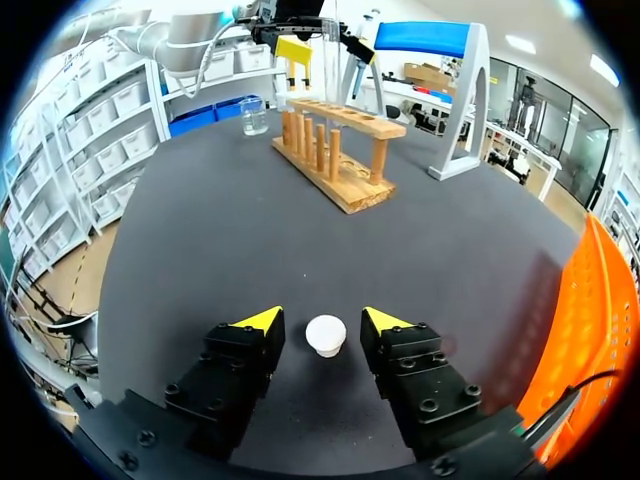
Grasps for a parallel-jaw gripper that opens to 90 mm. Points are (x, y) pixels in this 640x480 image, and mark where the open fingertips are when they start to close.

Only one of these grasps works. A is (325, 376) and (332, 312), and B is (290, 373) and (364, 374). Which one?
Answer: A

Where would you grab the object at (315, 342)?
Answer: [[291, 342], [361, 341]]

